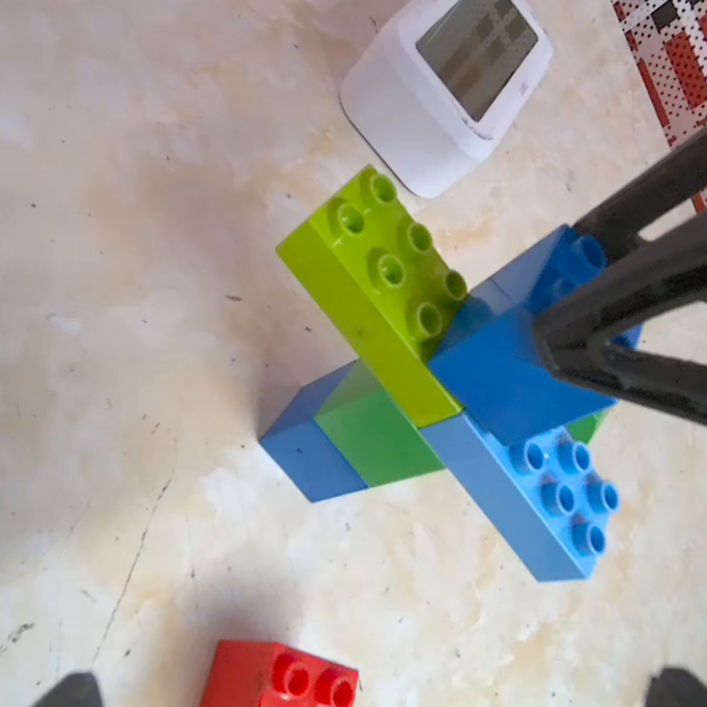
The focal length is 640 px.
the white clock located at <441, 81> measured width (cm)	7
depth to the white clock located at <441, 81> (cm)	30
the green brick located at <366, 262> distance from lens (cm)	17
